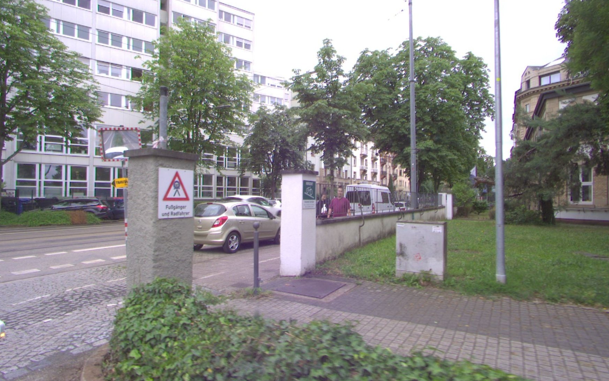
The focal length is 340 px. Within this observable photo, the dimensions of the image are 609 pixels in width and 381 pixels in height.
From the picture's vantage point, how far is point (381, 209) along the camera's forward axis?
430 inches

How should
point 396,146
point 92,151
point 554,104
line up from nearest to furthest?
point 554,104 < point 396,146 < point 92,151

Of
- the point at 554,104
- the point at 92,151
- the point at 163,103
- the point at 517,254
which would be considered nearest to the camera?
the point at 163,103

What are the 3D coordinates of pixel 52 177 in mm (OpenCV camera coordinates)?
(-24878, -1220, 33968)

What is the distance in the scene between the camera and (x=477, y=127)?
31.9 meters

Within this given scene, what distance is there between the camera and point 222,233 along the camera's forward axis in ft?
31.8

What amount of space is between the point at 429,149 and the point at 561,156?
13.7 m

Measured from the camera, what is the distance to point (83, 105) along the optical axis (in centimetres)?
1844

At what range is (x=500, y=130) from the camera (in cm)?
520

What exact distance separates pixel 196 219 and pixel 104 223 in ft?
65.2

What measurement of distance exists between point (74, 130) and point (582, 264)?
22511 millimetres

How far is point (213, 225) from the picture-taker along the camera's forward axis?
9384 millimetres

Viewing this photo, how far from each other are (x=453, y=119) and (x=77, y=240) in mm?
25469

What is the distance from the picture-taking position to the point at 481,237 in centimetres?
1142

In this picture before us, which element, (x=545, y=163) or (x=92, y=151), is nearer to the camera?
(x=545, y=163)

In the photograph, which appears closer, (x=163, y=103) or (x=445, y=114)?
(x=163, y=103)

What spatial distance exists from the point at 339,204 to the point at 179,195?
710 centimetres

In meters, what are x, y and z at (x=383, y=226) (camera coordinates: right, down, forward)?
(2.45, 1.06, 10.54)

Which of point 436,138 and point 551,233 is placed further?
point 436,138

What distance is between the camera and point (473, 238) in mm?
11192

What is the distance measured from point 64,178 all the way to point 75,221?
14042 mm

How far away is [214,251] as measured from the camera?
1020 centimetres

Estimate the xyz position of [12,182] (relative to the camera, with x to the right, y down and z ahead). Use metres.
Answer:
(-23.11, -0.62, 27.27)
